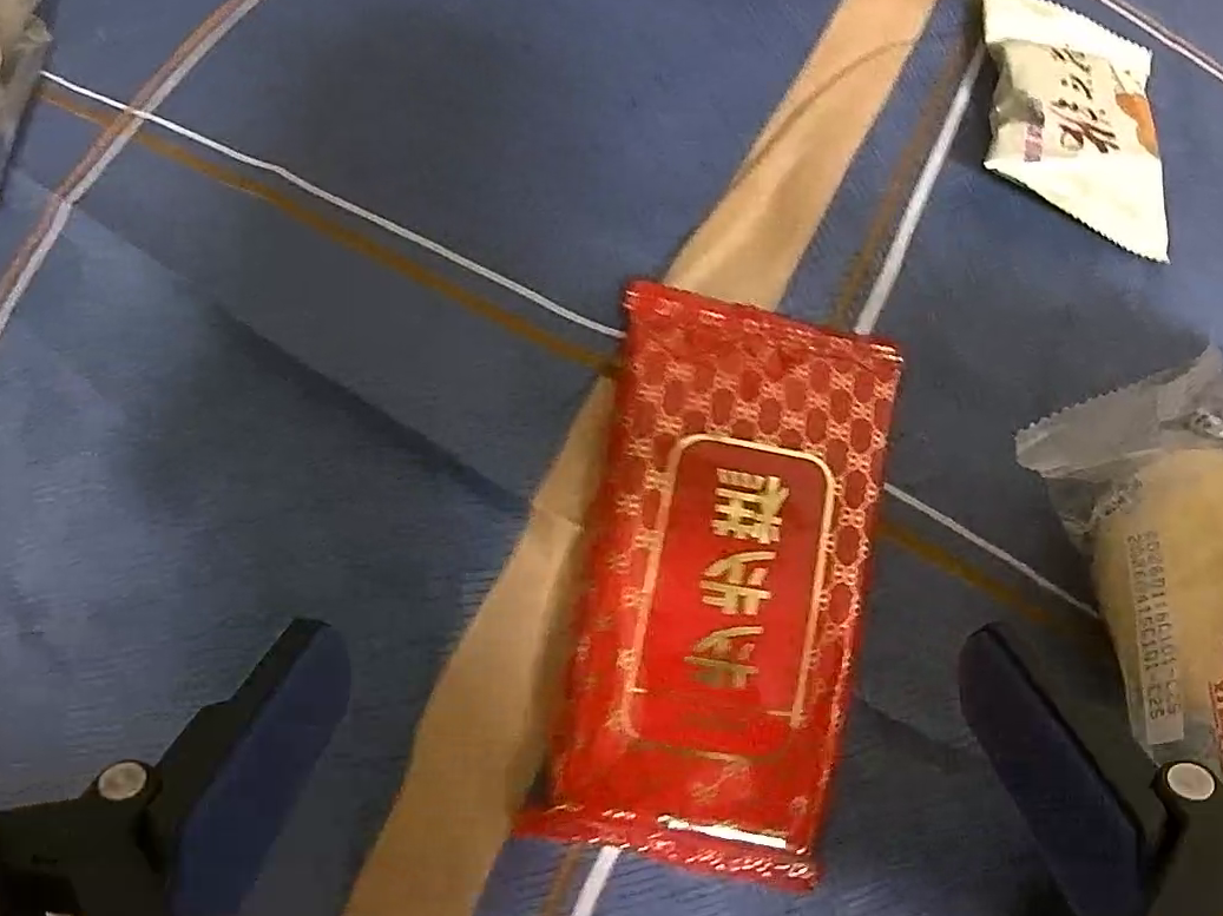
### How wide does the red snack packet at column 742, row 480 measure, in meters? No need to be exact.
I'd put it at 0.05 meters.

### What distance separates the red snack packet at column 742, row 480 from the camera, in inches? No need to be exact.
That's 5 inches.

